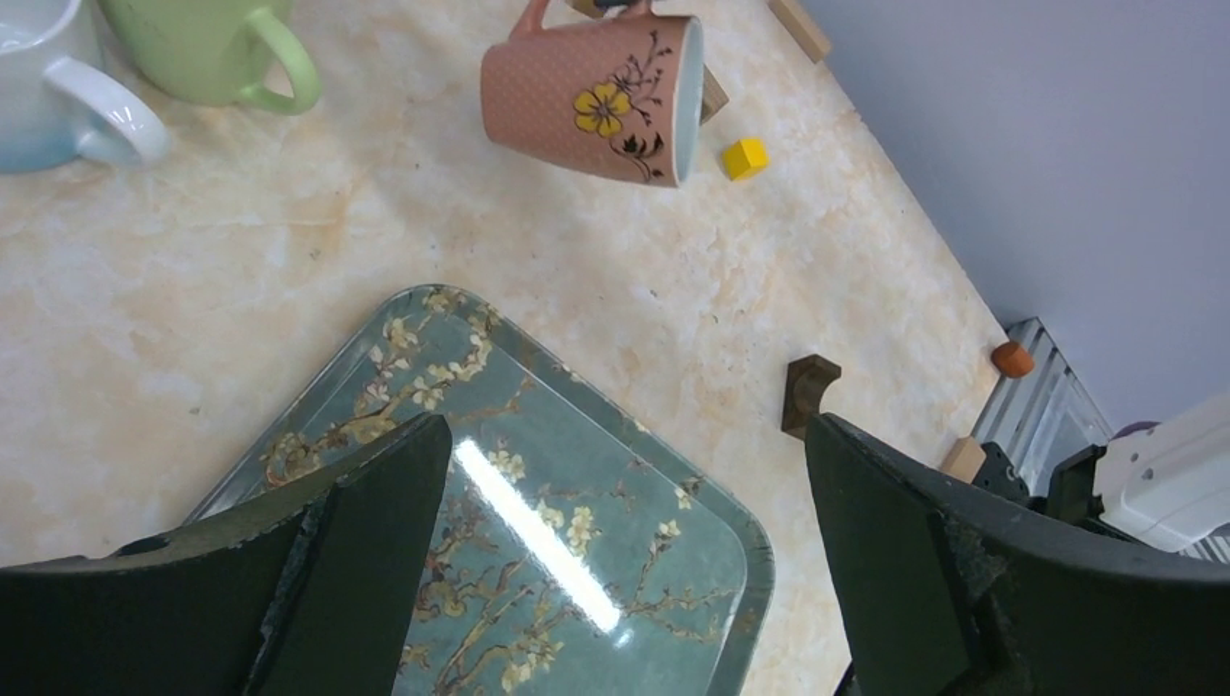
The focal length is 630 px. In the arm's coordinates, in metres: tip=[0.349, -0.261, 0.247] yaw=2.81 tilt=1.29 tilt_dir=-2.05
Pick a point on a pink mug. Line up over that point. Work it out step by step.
Pink mug: at (591, 83)
Spot straight below the gripper: (423, 522)
Gap right in the picture ≈ 0.020 m
Gap up in the picture ≈ 0.180 m
Picture right, in the arm's axes = (cos(yaw), sin(yaw)) = (cos(2.81), sin(2.81)) = (-0.946, 0.326)
Picture up, in the arm's axes = (-sin(yaw), cos(yaw)) = (-0.326, -0.946)
Move = gap right × picture right + gap up × picture up = 0.020 × (-0.946, 0.326) + 0.180 × (-0.326, -0.946) = (-0.078, -0.164) m
Goal = tip + move = (0.349, -0.261) + (-0.078, -0.164) = (0.271, -0.425) m
Distance to move = √((-0.078)² + (-0.164)²) = 0.182 m
Lined up already (within 0.02 m)? 0.182 ≥ 0.02, so no
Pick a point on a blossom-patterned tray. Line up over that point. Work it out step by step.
Blossom-patterned tray: at (595, 587)
Spot straight below the gripper: (423, 522)
Gap right in the picture ≈ 0.103 m
Gap up in the picture ≈ -0.031 m
Picture right, in the arm's axes = (cos(yaw), sin(yaw)) = (cos(2.81), sin(2.81)) = (-0.946, 0.326)
Picture up, in the arm's axes = (-sin(yaw), cos(yaw)) = (-0.326, -0.946)
Move = gap right × picture right + gap up × picture up = 0.103 × (-0.946, 0.326) + (-0.031) × (-0.326, -0.946) = (-0.087, 0.063) m
Goal = tip + move = (0.349, -0.261) + (-0.087, 0.063) = (0.262, -0.198) m
Distance to move = √((-0.087)² + 0.063²) = 0.107 m
Lined up already (within 0.02 m)? 0.107 ≥ 0.02, so no
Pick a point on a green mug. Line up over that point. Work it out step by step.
Green mug: at (202, 44)
Spot straight below the gripper: (423, 522)
Gap right in the picture ≈ -0.140 m
Gap up in the picture ≈ 0.195 m
Picture right, in the arm's axes = (cos(yaw), sin(yaw)) = (cos(2.81), sin(2.81)) = (-0.946, 0.326)
Picture up, in the arm's axes = (-sin(yaw), cos(yaw)) = (-0.326, -0.946)
Move = gap right × picture right + gap up × picture up = -0.140 × (-0.946, 0.326) + 0.195 × (-0.326, -0.946) = (0.069, -0.230) m
Goal = tip + move = (0.349, -0.261) + (0.069, -0.230) = (0.418, -0.491) m
Distance to move = √(0.069² + (-0.230)²) = 0.240 m
Lined up already (within 0.02 m)? 0.240 ≥ 0.02, so no
